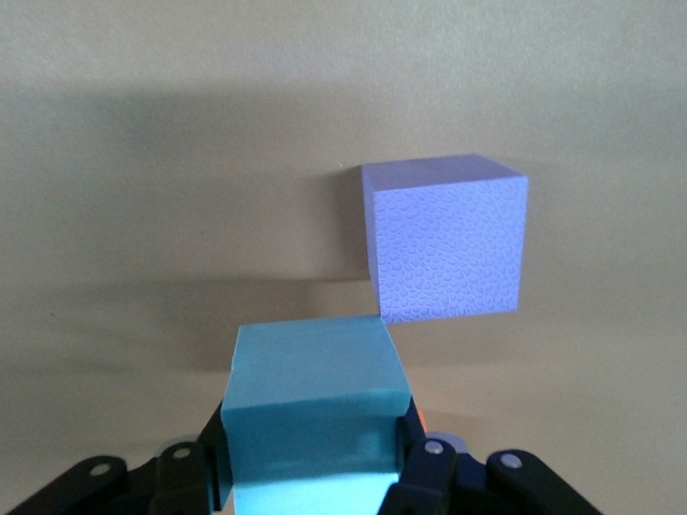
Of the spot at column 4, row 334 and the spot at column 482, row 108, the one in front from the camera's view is the spot at column 482, row 108.
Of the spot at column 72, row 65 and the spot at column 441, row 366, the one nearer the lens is the spot at column 72, row 65.
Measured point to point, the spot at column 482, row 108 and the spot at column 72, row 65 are 19 centimetres apart.
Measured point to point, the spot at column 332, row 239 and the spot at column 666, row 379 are 25 centimetres apart.
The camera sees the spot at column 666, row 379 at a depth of 28 centimetres.
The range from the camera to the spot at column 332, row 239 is 22 centimetres.
